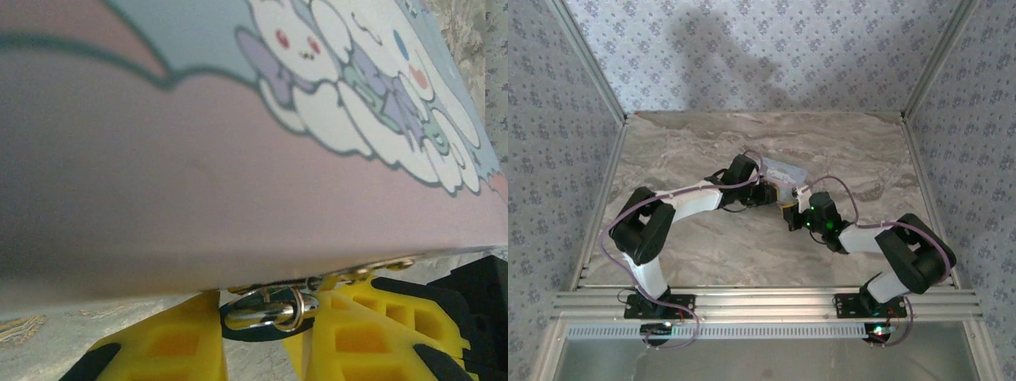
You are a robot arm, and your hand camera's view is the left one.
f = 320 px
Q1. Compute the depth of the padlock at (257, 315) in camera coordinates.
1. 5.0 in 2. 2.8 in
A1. 2

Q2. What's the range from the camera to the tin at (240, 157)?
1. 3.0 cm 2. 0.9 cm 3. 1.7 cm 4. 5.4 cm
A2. 4

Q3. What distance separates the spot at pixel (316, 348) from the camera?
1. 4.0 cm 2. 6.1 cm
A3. 2

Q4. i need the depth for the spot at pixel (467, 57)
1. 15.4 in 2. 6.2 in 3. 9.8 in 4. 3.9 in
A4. 1

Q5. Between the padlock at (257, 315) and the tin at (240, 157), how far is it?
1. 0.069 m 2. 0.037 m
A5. 2

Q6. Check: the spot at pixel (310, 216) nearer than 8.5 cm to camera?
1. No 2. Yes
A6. 2

